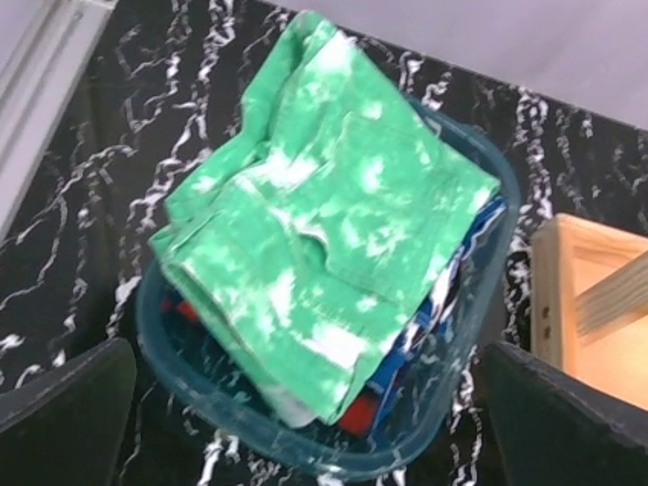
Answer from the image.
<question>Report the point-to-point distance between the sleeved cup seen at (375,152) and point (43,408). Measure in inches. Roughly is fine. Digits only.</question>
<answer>No sleeved cup in this image.</answer>
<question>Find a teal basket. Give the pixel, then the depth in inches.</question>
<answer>(427,413), 18in</answer>
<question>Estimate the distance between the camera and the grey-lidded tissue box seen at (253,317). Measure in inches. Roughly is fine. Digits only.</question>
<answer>No grey-lidded tissue box visible.</answer>
